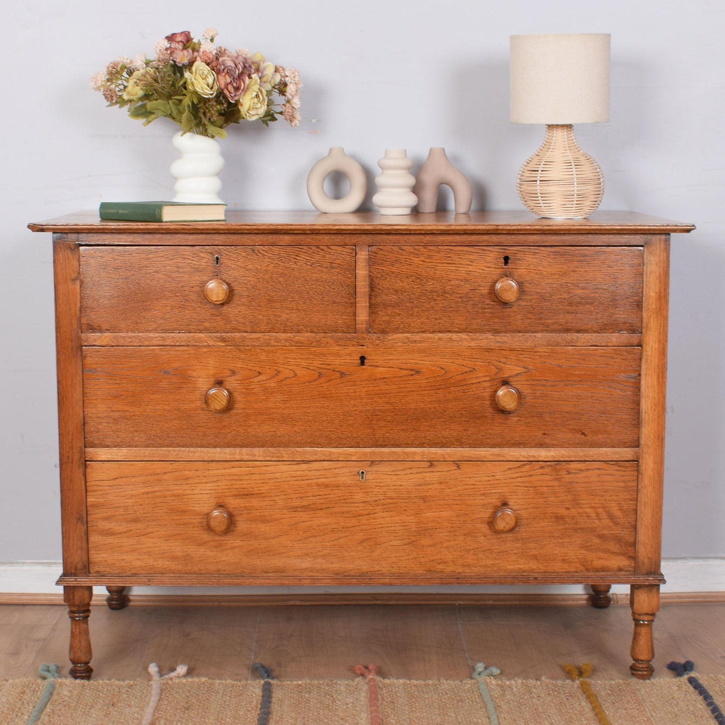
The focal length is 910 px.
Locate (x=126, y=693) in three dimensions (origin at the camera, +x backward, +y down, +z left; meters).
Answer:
(-2.03, 0.74, 0.53)

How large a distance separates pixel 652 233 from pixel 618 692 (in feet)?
3.32

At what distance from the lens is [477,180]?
2404mm

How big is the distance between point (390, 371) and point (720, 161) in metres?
1.14

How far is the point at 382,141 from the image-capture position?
2.38 meters

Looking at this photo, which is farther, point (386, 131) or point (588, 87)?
point (386, 131)

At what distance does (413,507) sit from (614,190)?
1.04m

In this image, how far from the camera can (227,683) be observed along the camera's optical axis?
2.07m

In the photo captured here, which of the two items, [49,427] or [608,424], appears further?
[49,427]

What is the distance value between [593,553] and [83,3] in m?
1.83

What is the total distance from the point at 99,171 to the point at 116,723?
1.35m

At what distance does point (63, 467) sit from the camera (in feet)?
6.48

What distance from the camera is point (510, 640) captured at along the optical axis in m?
2.29

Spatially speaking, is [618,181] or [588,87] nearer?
[588,87]

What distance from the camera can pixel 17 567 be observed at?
2520 mm

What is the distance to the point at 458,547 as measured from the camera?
6.55 ft

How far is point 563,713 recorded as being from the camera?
77.0 inches

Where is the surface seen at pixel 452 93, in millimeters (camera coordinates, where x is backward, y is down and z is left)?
(-2363, -696, -234)

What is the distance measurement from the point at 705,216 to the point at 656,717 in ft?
4.17

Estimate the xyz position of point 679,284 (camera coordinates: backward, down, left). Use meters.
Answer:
(-2.45, -0.21, -0.85)

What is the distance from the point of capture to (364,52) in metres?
2.35
